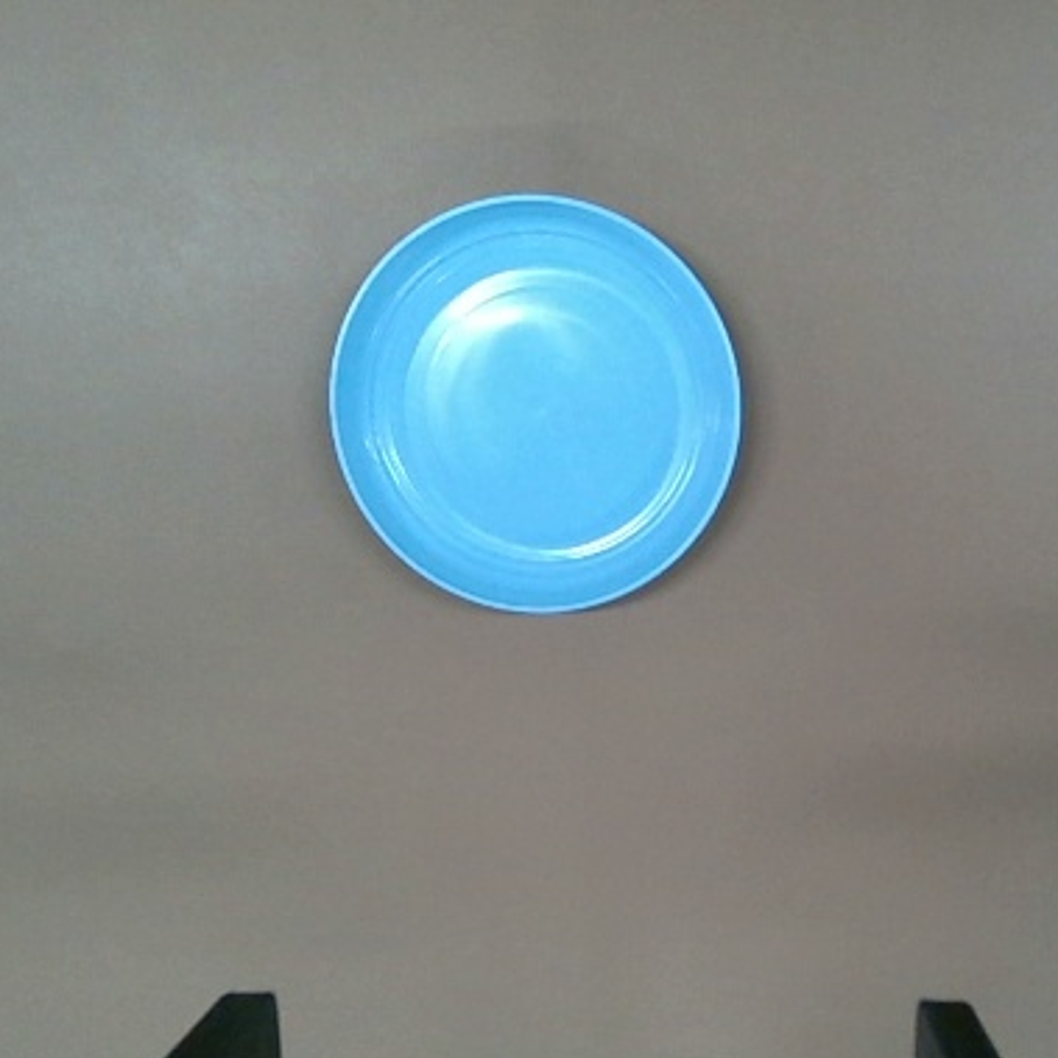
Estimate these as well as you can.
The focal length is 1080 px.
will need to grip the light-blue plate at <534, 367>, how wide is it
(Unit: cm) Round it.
Approx. 20 cm
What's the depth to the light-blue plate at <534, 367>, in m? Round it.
Approx. 0.53 m
